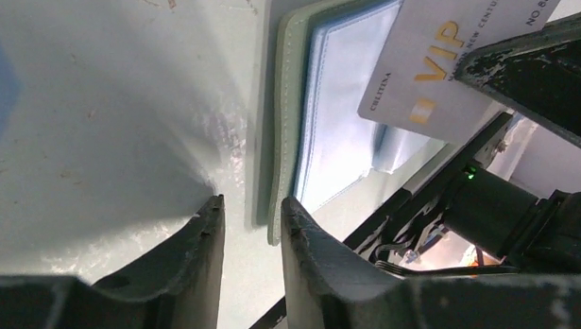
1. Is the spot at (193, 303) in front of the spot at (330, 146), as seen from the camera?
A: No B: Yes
B
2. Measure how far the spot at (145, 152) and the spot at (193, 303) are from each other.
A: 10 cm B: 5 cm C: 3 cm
B
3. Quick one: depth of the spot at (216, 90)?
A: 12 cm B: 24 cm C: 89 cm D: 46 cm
A
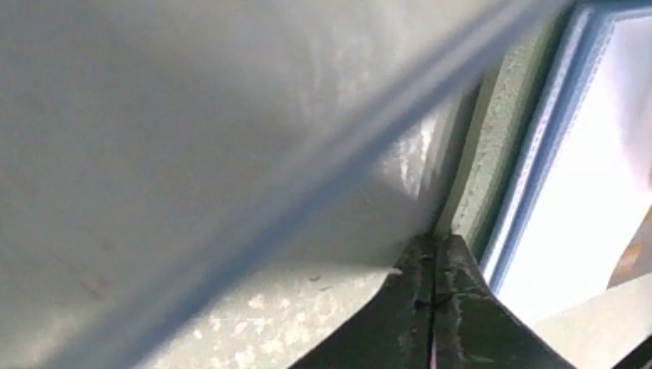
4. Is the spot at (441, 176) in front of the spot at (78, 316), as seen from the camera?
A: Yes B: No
B
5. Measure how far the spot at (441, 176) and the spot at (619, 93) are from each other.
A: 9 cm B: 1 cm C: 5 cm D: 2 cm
C
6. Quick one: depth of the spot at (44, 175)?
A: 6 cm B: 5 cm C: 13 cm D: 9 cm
D
